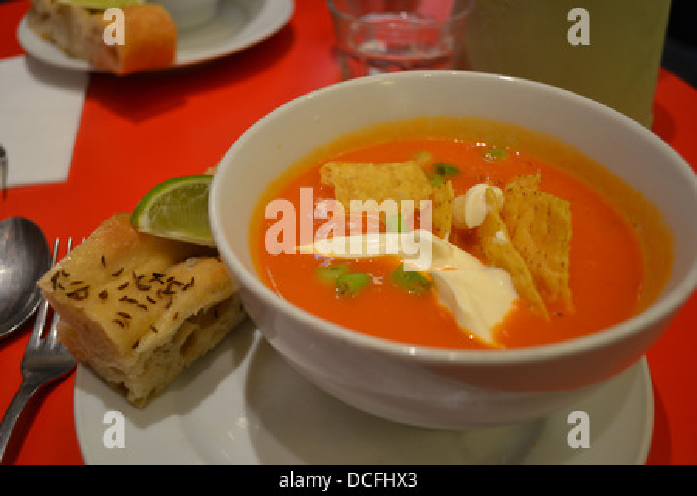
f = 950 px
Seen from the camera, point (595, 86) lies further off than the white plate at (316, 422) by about 12.2 cm.
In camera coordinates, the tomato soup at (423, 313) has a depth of 33.4 cm.
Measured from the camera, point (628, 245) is 36.3 cm away.
